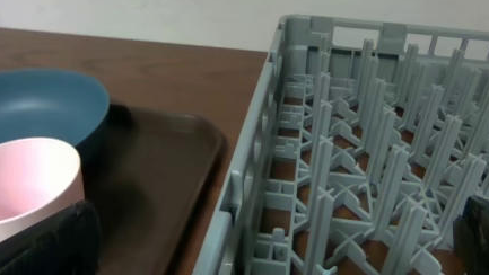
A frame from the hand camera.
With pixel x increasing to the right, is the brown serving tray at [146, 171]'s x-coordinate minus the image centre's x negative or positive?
negative
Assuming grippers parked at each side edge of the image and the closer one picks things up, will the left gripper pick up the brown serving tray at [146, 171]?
yes
